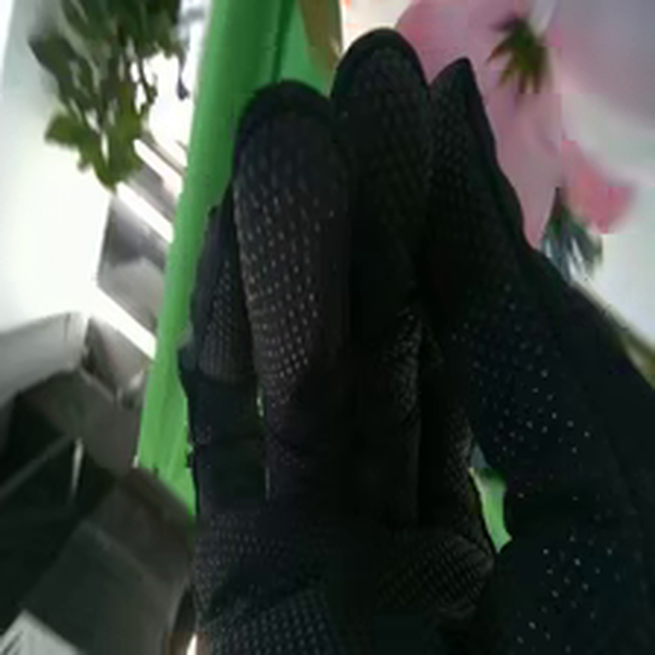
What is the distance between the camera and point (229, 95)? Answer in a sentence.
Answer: From the viewpoint of this photo, point (229, 95) is 46.4 inches away.
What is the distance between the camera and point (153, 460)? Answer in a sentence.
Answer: From the viewpoint of this photo, point (153, 460) is 54.3 inches away.
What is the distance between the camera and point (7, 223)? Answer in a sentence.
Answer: From the viewpoint of this photo, point (7, 223) is 78.5 inches away.
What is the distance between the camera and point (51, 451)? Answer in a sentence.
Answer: From the viewpoint of this photo, point (51, 451) is 87.4 inches away.
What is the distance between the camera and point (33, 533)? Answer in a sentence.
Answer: From the viewpoint of this photo, point (33, 533) is 75.3 inches away.
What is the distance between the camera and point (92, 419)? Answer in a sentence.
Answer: From the viewpoint of this photo, point (92, 419) is 99.9 inches away.
